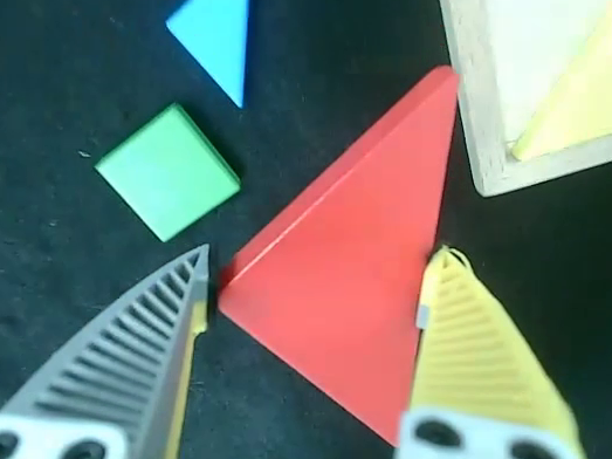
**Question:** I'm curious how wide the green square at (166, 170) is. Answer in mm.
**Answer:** 36

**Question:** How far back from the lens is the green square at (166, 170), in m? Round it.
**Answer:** 0.18

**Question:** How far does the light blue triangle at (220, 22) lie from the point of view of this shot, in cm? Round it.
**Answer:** 16

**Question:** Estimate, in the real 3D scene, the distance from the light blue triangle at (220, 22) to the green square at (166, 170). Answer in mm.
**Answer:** 51

